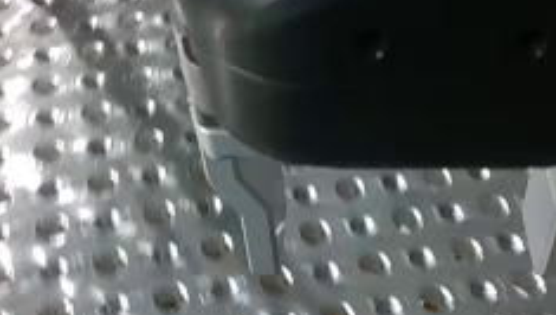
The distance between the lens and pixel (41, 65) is 24.7 cm.
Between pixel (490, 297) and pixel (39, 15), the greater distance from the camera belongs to pixel (39, 15).
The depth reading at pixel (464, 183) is 22.0 cm.
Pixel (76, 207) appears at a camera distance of 21.1 cm.
